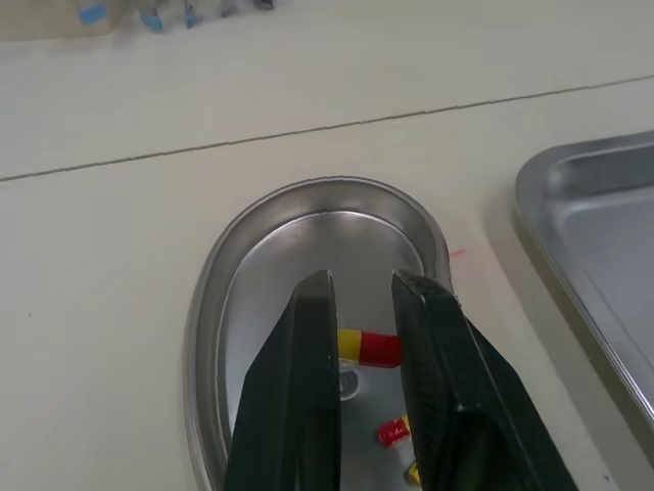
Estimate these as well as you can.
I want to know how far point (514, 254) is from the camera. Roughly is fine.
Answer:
8 inches
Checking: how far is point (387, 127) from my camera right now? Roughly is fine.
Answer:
11 inches
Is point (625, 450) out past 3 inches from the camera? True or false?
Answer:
True
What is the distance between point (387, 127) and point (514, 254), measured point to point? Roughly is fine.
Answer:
5 inches
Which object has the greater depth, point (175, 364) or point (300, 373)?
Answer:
Point (175, 364)
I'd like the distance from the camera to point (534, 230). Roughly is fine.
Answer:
7 inches
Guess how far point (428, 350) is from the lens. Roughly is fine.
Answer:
3 inches
